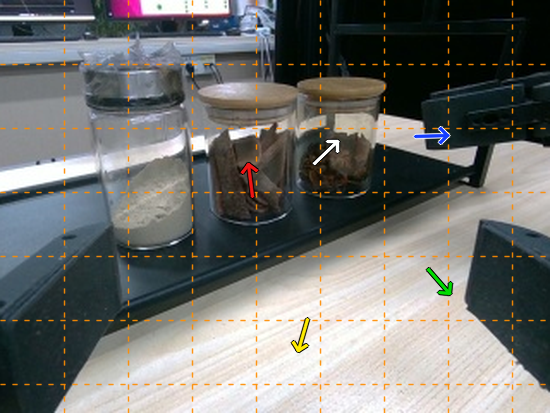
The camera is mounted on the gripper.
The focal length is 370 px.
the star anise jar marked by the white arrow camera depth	11.1 inches
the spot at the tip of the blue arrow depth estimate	6.6 inches
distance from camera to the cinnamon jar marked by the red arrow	9.7 inches
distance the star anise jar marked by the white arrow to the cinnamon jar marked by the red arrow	3.0 inches
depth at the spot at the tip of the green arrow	8.3 inches
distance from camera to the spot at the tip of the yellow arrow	6.8 inches
